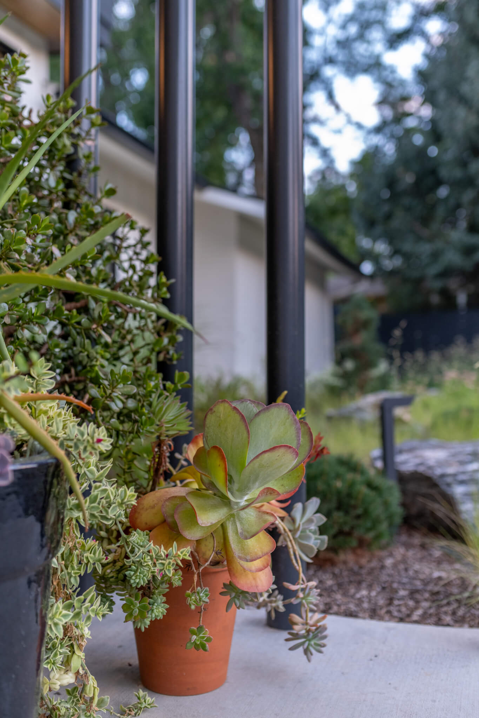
What's the range from the camera to the rosette succulent at (232, 489) in cm? Roughly is fine. Number only. 111
40 cm of clearance, enough for the potted succulent arrangement at (226, 544)? yes
How long is the terracotta pot at (175, 635) please in cm? Roughly is fine. Number only. 23
